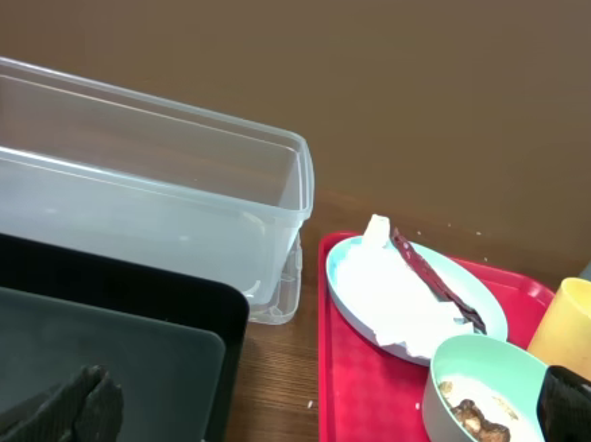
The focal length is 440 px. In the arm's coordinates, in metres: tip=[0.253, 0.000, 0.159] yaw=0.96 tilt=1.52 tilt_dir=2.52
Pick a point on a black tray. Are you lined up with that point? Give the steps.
Black tray: at (46, 342)
Going straight down, the gripper lands: below the picture
Gap right in the picture ≈ -0.139 m
Gap up in the picture ≈ 0.142 m
Picture right, in the arm's axes = (cos(yaw), sin(yaw)) = (cos(0.96), sin(0.96)) = (0.574, 0.819)
Picture up, in the arm's axes = (-sin(yaw), cos(yaw)) = (-0.819, 0.574)
Move = gap right · picture right + gap up · picture up = -0.139 · (0.574, 0.819) + 0.142 · (-0.819, 0.574) = (-0.196, -0.032) m
Goal = tip + move = (0.253, 0.000) + (-0.196, -0.032) = (0.057, -0.032) m
Length of the move = √((-0.196)² + (-0.032)²) = 0.199 m
Lined up (within 0.02 m)? 0.199 ≥ 0.02, so no
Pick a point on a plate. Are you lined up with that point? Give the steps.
Plate: at (338, 270)
Going straight down, the gripper lands: below the picture
Gap right in the picture ≈ 0.054 m
Gap up in the picture ≈ 0.288 m
Picture right, in the arm's axes = (cos(yaw), sin(yaw)) = (cos(0.96), sin(0.96)) = (0.574, 0.819)
Picture up, in the arm's axes = (-sin(yaw), cos(yaw)) = (-0.819, 0.574)
Move = gap right · picture right + gap up · picture up = 0.054 · (0.574, 0.819) + 0.288 · (-0.819, 0.574) = (-0.205, 0.210) m
Goal = tip + move = (0.253, 0.000) + (-0.205, 0.210) = (0.048, 0.210) m
Length of the move = √((-0.205)² + 0.210²) = 0.293 m
Lined up (within 0.02 m)? 0.293 ≥ 0.02, so no
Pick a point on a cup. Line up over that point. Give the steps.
Cup: at (586, 326)
Going straight down, the gripper lands: below the picture
Gap right in the picture ≈ 0.244 m
Gap up in the picture ≈ 0.204 m
Picture right, in the arm's axes = (cos(yaw), sin(yaw)) = (cos(0.96), sin(0.96)) = (0.574, 0.819)
Picture up, in the arm's axes = (-sin(yaw), cos(yaw)) = (-0.819, 0.574)
Move = gap right · picture right + gap up · picture up = 0.244 · (0.574, 0.819) + 0.204 · (-0.819, 0.574) = (-0.027, 0.317) m
Goal = tip + move = (0.253, 0.000) + (-0.027, 0.317) = (0.226, 0.317) m
Length of the move = √((-0.027)² + 0.317²) = 0.318 m
Lined up before moving (within 0.02 m)? 0.318 ≥ 0.02, so no
